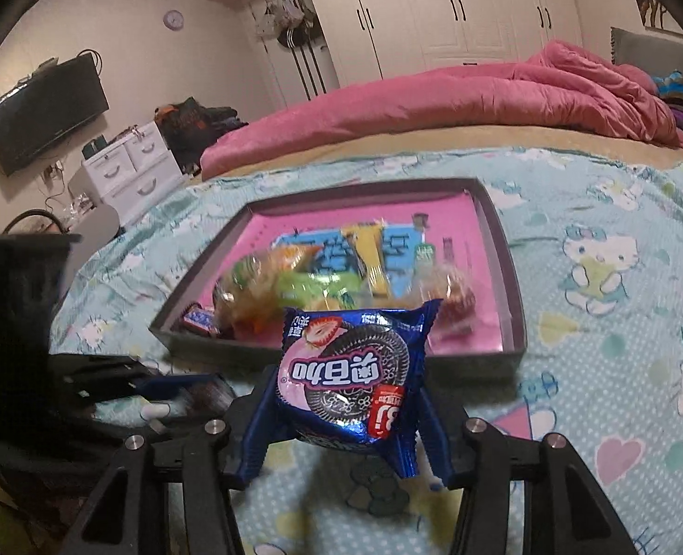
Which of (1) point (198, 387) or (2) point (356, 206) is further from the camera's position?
(2) point (356, 206)

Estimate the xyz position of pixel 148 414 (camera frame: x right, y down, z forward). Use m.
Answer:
(-0.172, 0.117, 0.188)

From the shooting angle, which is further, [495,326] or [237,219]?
[237,219]

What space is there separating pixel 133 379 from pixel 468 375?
0.203 m

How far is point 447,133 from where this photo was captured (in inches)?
19.97

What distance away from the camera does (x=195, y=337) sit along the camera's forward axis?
7.81 inches

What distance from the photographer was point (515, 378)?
0.484ft

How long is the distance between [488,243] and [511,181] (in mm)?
154

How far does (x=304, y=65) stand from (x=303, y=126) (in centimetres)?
290.6

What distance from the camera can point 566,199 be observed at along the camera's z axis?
0.252 meters

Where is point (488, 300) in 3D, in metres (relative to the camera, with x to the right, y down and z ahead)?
(0.109, 0.016, 0.192)

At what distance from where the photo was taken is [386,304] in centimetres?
16.7

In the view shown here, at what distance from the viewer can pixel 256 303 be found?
0.203m

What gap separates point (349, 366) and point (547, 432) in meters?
0.125

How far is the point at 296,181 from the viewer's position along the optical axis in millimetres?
470

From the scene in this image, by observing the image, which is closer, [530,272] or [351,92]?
[530,272]

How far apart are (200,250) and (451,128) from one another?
0.551m

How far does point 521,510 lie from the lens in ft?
0.279

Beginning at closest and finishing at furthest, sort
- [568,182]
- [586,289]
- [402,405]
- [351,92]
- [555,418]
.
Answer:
[402,405]
[555,418]
[586,289]
[568,182]
[351,92]

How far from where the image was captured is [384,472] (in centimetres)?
13.1

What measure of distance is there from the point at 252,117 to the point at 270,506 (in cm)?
327.2

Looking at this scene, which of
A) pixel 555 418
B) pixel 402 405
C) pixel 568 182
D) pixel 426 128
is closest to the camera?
pixel 402 405

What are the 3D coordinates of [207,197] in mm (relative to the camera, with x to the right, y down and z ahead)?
(-292, -178, 563)
